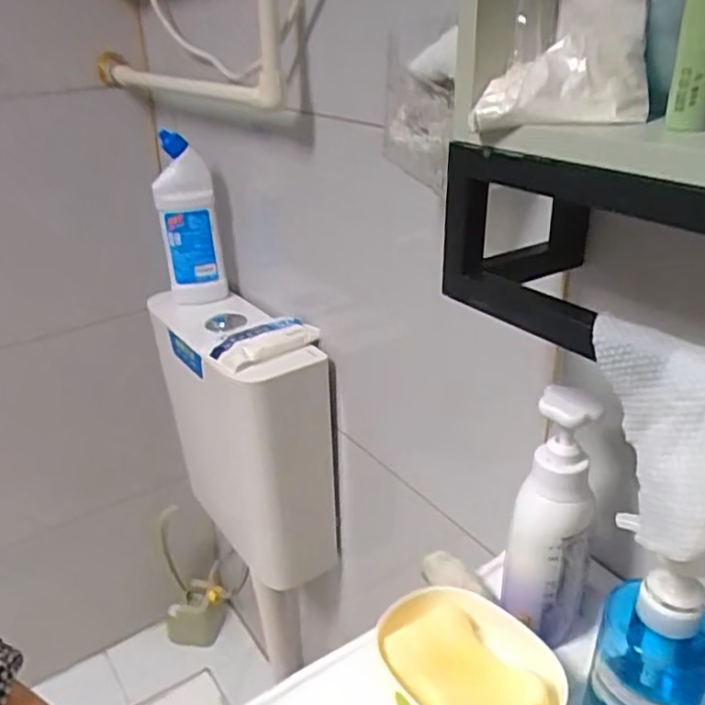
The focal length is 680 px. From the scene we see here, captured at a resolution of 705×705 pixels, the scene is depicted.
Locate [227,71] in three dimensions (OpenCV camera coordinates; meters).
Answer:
(-0.154, -0.347, 0.840)

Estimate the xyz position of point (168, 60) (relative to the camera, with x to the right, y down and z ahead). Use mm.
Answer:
(-261, -414, 966)

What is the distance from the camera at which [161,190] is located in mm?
948

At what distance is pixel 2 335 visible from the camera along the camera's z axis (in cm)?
126.0

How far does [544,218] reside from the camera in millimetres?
411

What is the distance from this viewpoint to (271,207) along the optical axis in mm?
973

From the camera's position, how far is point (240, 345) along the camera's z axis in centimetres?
85.8

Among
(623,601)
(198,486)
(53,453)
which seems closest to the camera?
(623,601)

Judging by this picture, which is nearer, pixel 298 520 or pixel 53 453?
pixel 298 520

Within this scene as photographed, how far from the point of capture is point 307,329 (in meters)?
0.901

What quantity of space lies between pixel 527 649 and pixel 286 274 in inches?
26.31

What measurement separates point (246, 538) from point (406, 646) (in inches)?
21.62

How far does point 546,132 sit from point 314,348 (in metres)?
0.543

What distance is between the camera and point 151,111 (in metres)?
1.074

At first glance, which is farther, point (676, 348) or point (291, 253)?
point (291, 253)

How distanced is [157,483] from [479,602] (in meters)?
1.040

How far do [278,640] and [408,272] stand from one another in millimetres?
771

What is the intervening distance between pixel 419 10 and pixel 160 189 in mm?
566

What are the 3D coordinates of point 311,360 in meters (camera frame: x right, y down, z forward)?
(-0.051, 0.010, 0.859)

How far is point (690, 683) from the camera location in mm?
419

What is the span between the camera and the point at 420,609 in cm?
53.8

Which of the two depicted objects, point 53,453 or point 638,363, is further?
point 53,453

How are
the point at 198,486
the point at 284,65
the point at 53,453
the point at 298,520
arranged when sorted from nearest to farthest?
the point at 284,65, the point at 298,520, the point at 198,486, the point at 53,453
